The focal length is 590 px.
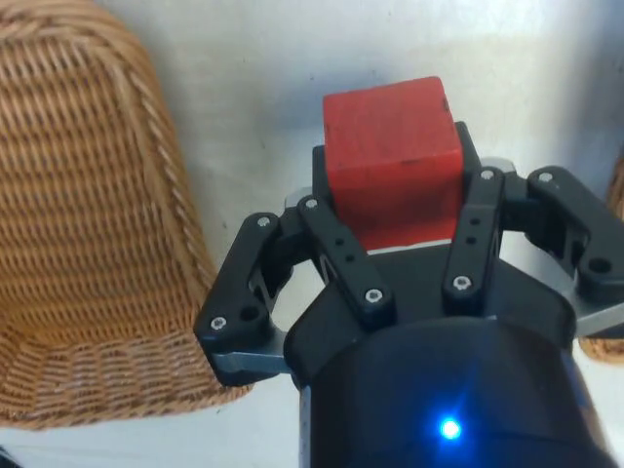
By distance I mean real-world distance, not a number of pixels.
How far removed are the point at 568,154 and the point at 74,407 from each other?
361 mm

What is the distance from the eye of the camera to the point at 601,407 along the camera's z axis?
1.812 ft

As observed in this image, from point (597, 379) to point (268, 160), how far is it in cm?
36.5

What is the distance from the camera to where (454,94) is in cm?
30.3

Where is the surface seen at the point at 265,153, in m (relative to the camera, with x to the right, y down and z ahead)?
(-0.026, -0.050, 0.328)

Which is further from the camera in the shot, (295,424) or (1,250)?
(295,424)

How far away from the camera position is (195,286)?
1.036ft

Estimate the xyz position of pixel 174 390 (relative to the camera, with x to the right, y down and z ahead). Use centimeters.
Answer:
(-9.7, 10.2, 41.6)

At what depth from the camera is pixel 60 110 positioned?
0.292 meters

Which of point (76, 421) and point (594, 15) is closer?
point (594, 15)

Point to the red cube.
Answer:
(392,157)

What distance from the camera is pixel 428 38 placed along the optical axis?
280 mm

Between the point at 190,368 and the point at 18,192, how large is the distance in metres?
0.167

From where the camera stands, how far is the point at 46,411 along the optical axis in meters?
0.419

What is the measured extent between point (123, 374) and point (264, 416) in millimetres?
175

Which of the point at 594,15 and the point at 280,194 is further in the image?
the point at 280,194

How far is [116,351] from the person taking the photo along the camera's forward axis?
0.430m

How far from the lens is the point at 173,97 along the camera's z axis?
301 millimetres
